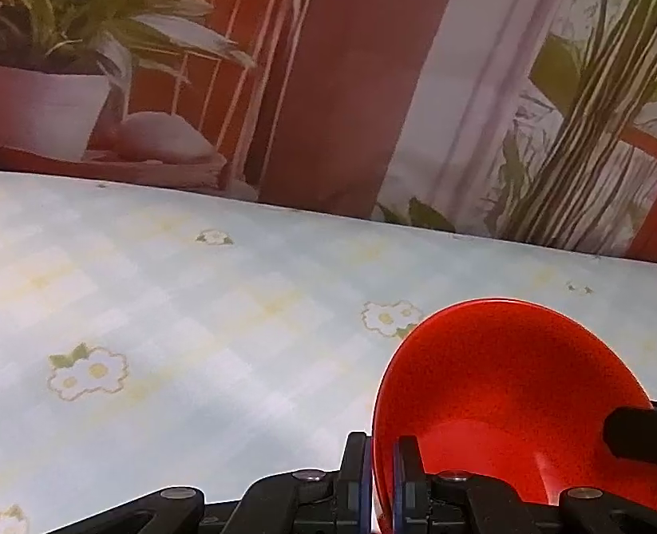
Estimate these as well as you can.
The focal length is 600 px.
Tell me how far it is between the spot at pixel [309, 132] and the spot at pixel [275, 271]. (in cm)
Approximately 15.7 centimetres.
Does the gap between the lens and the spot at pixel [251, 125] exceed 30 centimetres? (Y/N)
Y.
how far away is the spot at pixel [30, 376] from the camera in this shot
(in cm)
Approximately 28.9 centimetres.
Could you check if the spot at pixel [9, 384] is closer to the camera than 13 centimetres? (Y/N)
N.
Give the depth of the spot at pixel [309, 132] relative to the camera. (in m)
Approximately 0.503 metres.
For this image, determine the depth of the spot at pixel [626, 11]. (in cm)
Approximately 42.3 centimetres.
